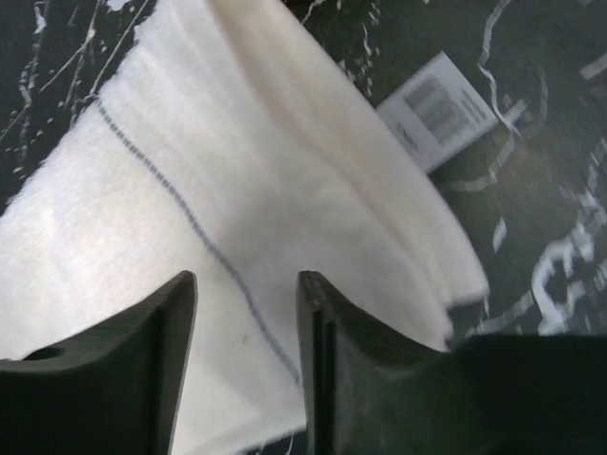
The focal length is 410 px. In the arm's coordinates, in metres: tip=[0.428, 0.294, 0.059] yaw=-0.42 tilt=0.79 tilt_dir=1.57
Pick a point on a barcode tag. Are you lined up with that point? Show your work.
Barcode tag: at (436, 114)
Where the gripper would land if lowered straight down: (276, 259)
Gap right in the picture ≈ 0.061 m
Gap up in the picture ≈ 0.059 m
Picture right, in the arm's axes = (cos(yaw), sin(yaw)) = (cos(-0.42), sin(-0.42)) = (0.913, -0.408)
Picture up, in the arm's axes = (-sin(yaw), cos(yaw)) = (0.408, 0.913)
Move = gap right × picture right + gap up × picture up = 0.061 × (0.913, -0.408) + 0.059 × (0.408, 0.913) = (0.080, 0.029) m
New position = tip + move = (0.428, 0.294) + (0.080, 0.029) = (0.508, 0.323) m
Length of the move = √(0.080² + 0.029²) = 0.085 m
Lined up (within 0.02 m)? 0.085 ≥ 0.02, so no
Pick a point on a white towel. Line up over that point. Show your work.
White towel: at (229, 172)
Where the gripper would land if lowered straight down: (276, 259)
Gap right in the picture ≈ -0.019 m
Gap up in the picture ≈ 0.038 m
Picture right, in the arm's axes = (cos(yaw), sin(yaw)) = (cos(-0.42), sin(-0.42)) = (0.913, -0.408)
Picture up, in the arm's axes = (-sin(yaw), cos(yaw)) = (0.408, 0.913)
Move = gap right × picture right + gap up × picture up = -0.019 × (0.913, -0.408) + 0.038 × (0.408, 0.913) = (-0.002, 0.042) m
New position = tip + move = (0.428, 0.294) + (-0.002, 0.042) = (0.426, 0.336) m
Length of the move = √((-0.002)² + 0.042²) = 0.042 m
Lined up before the move (within 0.02 m)? 0.042 ≥ 0.02, so no
